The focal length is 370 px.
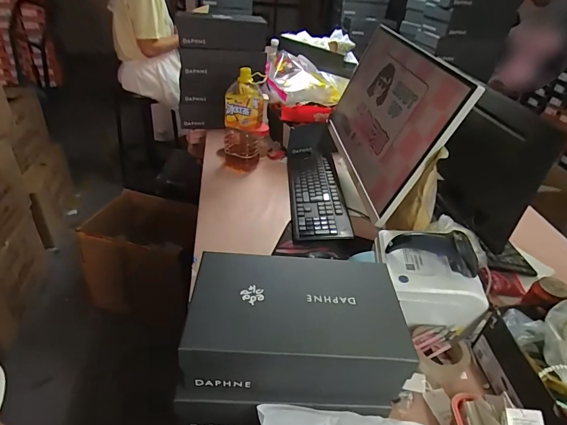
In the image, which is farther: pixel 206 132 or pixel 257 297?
pixel 206 132

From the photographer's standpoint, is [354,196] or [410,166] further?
[354,196]

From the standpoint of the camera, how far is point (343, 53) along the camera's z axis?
1.645 meters

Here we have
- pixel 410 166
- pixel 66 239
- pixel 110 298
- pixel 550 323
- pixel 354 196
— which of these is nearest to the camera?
pixel 550 323

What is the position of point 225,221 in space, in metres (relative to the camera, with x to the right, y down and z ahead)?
(-0.153, 0.024, 0.964)

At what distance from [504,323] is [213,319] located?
1.657ft

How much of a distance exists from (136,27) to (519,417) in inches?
65.14

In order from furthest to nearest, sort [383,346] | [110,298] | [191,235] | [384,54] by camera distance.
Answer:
1. [191,235]
2. [110,298]
3. [384,54]
4. [383,346]

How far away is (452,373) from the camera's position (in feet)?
2.062

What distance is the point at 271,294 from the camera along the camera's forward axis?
52.4cm

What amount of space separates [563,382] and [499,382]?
9.5 centimetres

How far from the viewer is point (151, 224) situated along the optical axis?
60.00 inches

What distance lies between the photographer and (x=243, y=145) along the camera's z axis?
110.4 centimetres

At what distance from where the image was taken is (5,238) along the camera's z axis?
1269mm

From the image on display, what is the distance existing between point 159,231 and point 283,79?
2.599ft

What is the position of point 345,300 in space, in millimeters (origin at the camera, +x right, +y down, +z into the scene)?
(89, 127, 530)

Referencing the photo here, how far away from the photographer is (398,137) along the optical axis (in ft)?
2.742

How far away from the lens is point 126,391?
1244 millimetres

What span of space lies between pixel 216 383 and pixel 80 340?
1.068 metres

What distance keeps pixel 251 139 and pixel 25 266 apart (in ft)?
3.407

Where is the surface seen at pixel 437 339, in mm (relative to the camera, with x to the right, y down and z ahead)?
(284, 234, 676)

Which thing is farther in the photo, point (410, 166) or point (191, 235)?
point (191, 235)

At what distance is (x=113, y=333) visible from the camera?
4.317 ft
